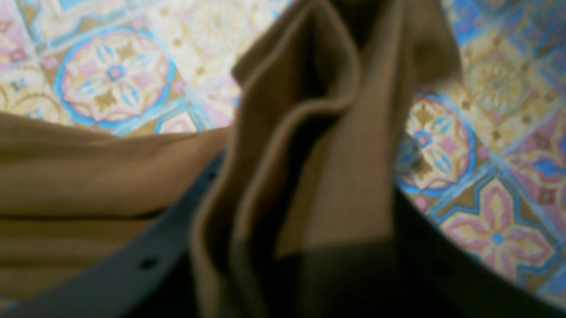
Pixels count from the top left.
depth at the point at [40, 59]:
25.2 centimetres.
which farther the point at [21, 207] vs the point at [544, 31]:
The point at [544, 31].
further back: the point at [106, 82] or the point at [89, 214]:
The point at [106, 82].
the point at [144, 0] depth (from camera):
27.4 centimetres.
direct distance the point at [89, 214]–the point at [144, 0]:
19.2 centimetres.
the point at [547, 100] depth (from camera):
26.3 centimetres.
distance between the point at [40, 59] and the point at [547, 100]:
42.0 centimetres.
